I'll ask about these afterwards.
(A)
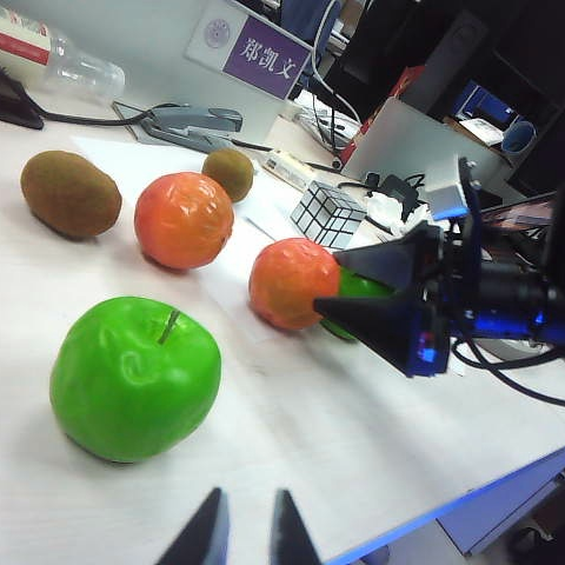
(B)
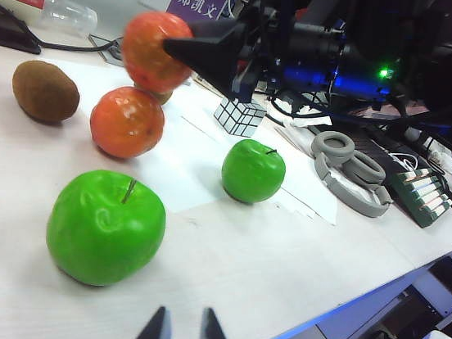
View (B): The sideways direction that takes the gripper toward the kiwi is left.
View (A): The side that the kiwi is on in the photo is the left.
